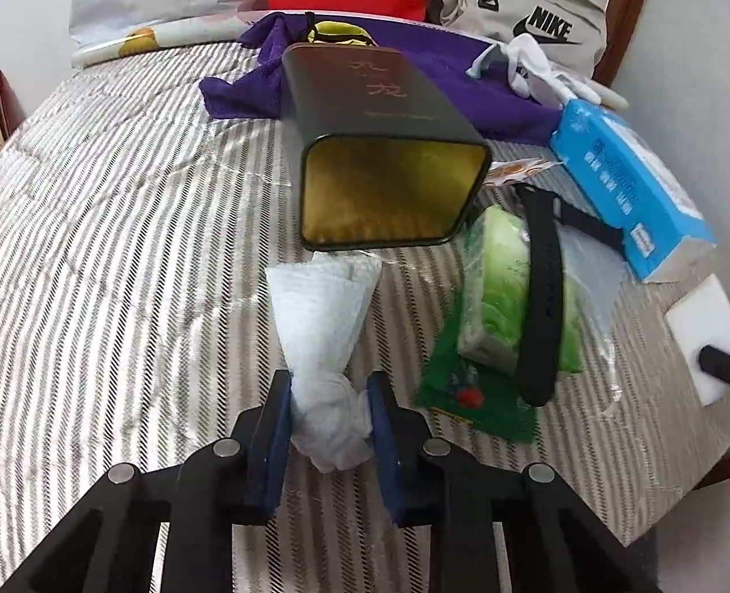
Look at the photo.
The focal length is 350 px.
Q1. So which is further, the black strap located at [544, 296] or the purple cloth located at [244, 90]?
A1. the purple cloth

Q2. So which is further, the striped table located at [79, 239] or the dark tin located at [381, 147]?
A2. the striped table

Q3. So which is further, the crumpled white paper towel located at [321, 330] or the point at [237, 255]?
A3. the point at [237, 255]

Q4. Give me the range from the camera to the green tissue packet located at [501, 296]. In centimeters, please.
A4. 12.8 centimeters

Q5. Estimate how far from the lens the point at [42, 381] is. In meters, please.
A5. 0.100 meters

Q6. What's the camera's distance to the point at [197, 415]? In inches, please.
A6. 4.4 inches

